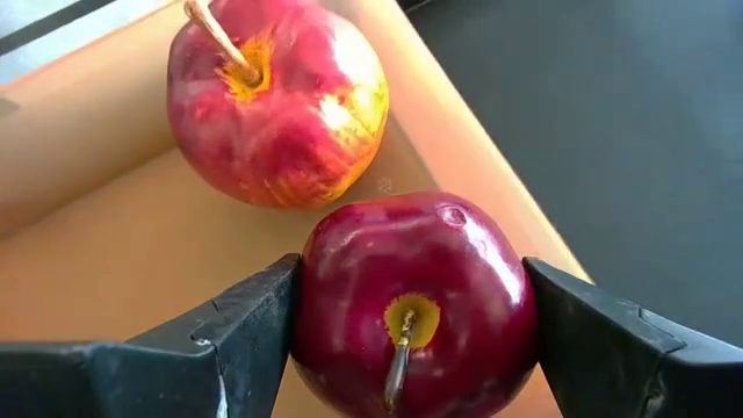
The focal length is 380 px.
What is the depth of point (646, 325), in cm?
6.7
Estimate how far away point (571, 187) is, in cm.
18.3
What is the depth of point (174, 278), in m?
0.191
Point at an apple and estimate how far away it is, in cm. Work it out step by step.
Pixel: (413, 341)
Opposite edges: (297, 304), (534, 304)
Size in pixels = 534 − 297 = 237 px
Physical size ≈ 5.8 cm
Distance = focal length × physical size ÷ size in pixels = 380 × 5.8 ÷ 237 = 9.3 cm
